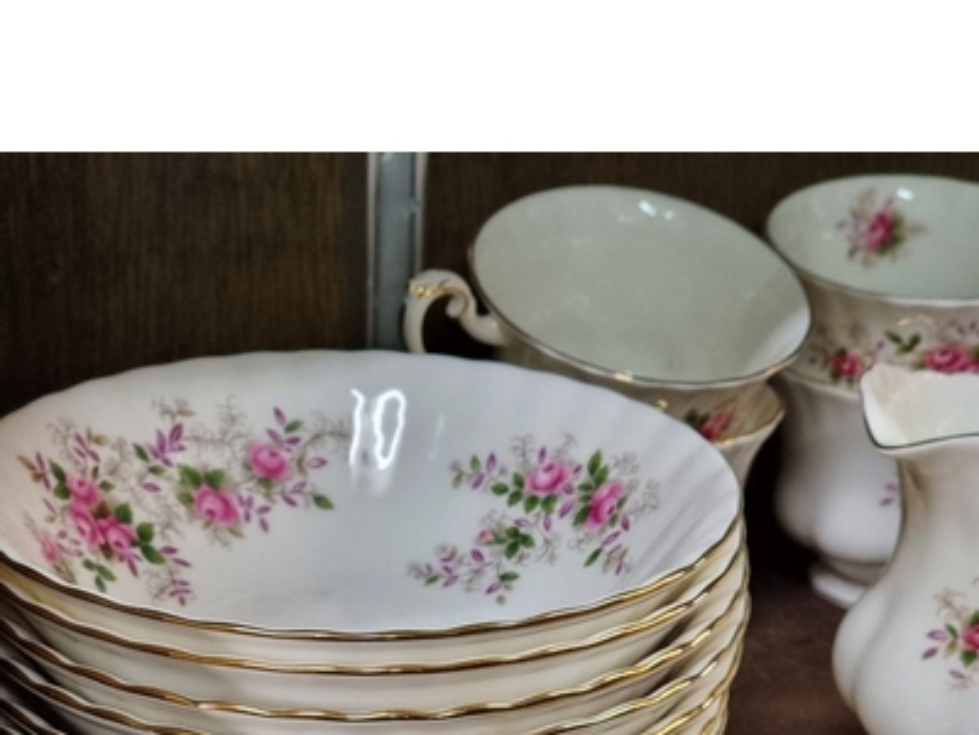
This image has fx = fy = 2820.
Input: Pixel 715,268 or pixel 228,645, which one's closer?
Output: pixel 228,645
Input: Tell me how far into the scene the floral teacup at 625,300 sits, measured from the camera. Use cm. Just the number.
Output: 75.7
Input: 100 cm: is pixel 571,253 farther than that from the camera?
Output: No
